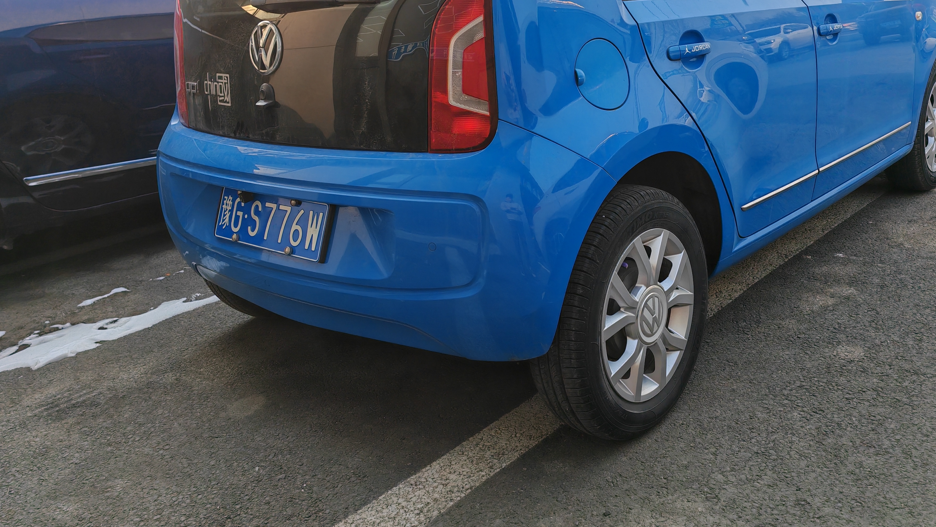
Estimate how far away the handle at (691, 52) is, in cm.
189.4
